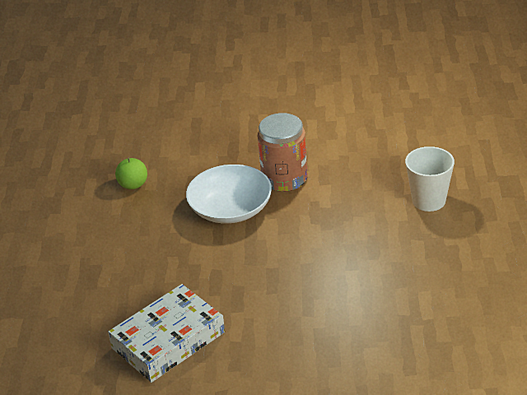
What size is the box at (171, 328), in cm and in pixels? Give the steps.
Real size ≈ 16.3 cm
Opposite edges: (125, 359), (208, 304)
Size in pixels = √((208 − 125)² + (359 − 304)²) = 100 px
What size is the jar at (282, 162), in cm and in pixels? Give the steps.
Real size ≈ 14.6 cm
Opposite edges: (280, 114), (284, 191)
Size in pixels = √((284 − 280)² + (191 − 114)²) = 77 px
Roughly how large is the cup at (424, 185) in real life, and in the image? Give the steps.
Real size ≈ 11.6 cm
Opposite edges: (420, 209), (432, 146)
Size in pixels = √((432 − 420)² + (209 − 146)²) = 64 px
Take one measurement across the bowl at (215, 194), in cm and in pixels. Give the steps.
Real size ≈ 15.6 cm
Opposite edges: (186, 194), (269, 194)
Size in pixels = 269 − 186 = 83 px
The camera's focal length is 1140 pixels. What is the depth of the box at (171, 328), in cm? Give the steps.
Depth = focal length × real size / size in pixels = 1140 × 16.3 / 100 = 185.8 cm
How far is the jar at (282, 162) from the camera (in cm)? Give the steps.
Depth = focal length × real size / size in pixels = 1140 × 14.6 / 77 = 216.2 cm
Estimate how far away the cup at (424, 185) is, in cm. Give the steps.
Depth = focal length × real size / size in pixels = 1140 × 11.6 / 64 = 206.6 cm
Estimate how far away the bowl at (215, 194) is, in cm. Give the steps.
Depth = focal length × real size / size in pixels = 1140 × 15.6 / 83 = 214.3 cm
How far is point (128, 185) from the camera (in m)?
2.181
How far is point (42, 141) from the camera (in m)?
2.357
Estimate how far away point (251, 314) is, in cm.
191.9
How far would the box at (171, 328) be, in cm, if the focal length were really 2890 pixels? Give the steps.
Depth = focal length × real size / size in pixels = 2890 × 16.3 / 100 = 471.1 cm
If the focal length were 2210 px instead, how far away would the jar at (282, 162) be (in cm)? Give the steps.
Depth = focal length × real size / size in pixels = 2210 × 14.6 / 77 = 419.0 cm
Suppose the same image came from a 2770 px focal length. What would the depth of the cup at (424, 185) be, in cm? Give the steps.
Depth = focal length × real size / size in pixels = 2770 × 11.6 / 64 = 502.1 cm
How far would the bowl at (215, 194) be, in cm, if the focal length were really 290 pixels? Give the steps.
Depth = focal length × real size / size in pixels = 290 × 15.6 / 83 = 54.5 cm
